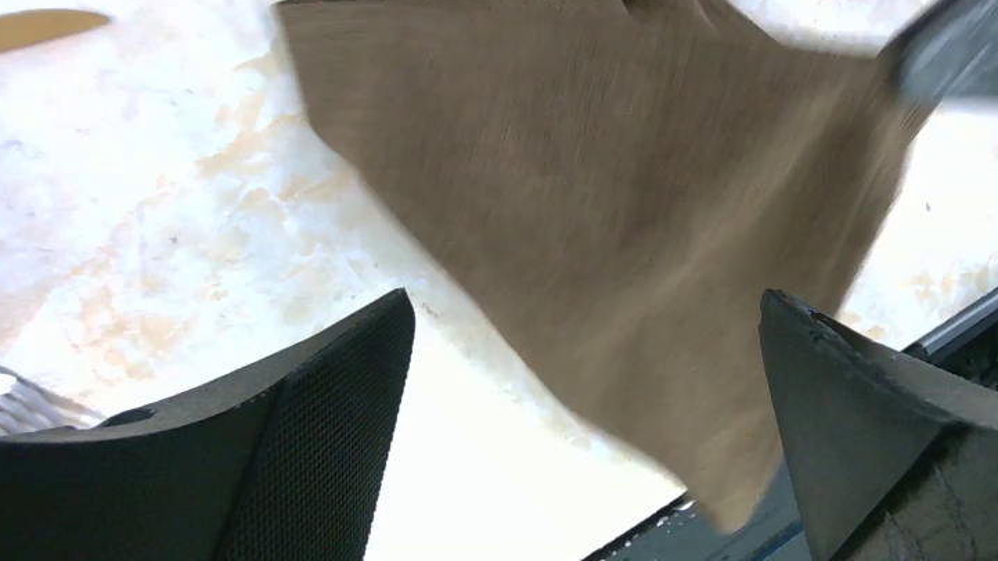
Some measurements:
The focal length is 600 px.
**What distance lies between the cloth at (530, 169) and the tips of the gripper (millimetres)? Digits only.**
145

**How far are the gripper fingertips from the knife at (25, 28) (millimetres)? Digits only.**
256

